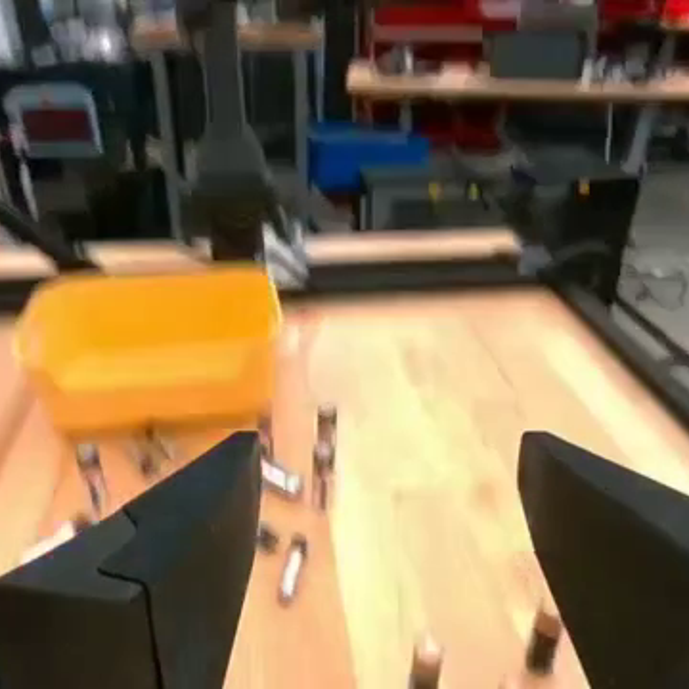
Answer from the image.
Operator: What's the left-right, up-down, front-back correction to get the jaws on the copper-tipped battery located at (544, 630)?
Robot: Right: 3.9 inches, then down: 7.7 inches, then forward: 6.1 inches
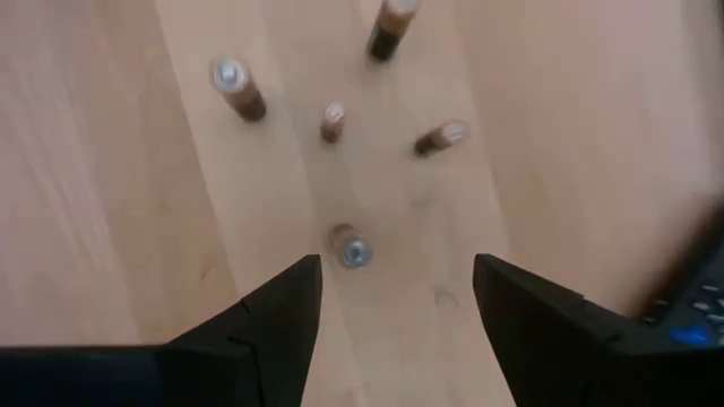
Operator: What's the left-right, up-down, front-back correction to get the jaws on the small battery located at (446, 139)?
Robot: Right: 1.0 inches, then up: 1.0 inches, then forward: 2.6 inches
